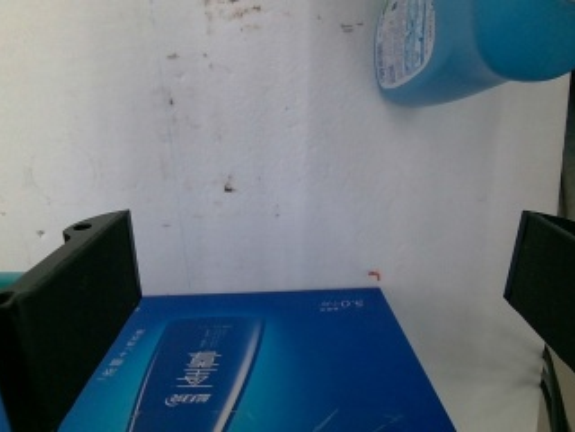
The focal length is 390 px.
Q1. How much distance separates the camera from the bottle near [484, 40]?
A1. 131 mm.

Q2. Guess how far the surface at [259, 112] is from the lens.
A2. 288 mm.

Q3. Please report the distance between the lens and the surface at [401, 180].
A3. 300 mm.

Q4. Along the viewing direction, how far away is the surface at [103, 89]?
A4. 284 mm.

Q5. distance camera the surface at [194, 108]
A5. 287 mm.

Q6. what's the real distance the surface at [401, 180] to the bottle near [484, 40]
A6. 174 mm.

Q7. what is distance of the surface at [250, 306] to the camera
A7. 292 mm.

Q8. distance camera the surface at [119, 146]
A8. 294 mm.

